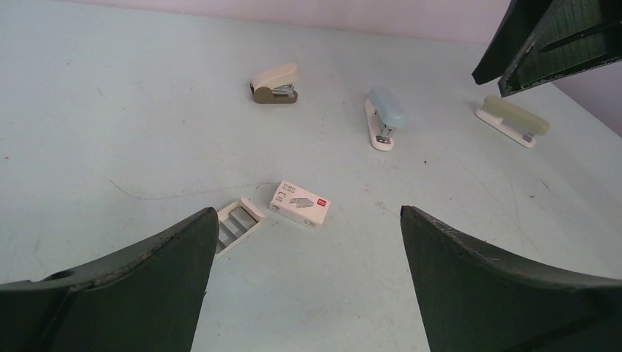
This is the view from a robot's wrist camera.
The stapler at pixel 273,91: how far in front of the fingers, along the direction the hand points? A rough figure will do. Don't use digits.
Two hundred seventy-nine millimetres
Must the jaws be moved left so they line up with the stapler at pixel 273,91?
Yes
